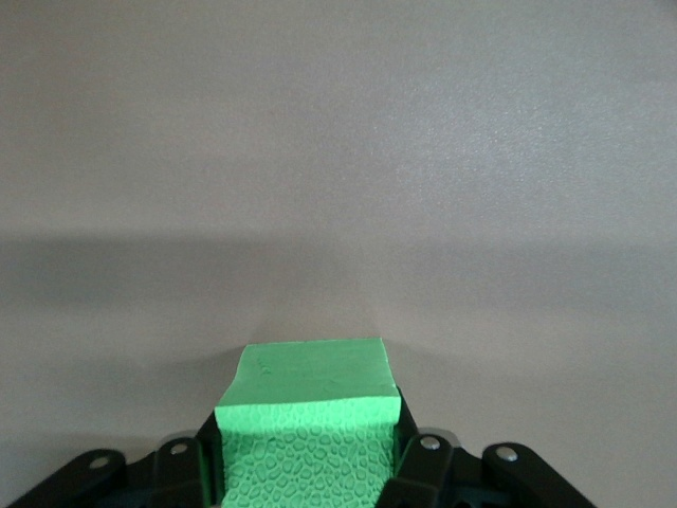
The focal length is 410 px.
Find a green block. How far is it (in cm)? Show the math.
Pixel: (309, 410)
Edges: (218, 423), (396, 423)
Span in pixels = 396 − 218 = 178 px
True span ≈ 5.4 cm
Distance from the camera = focal length × true span ÷ span in pixels = 410 × 5.4 ÷ 178 = 12.4 cm
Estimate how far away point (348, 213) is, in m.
0.174
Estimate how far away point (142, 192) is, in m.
0.169
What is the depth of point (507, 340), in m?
0.184
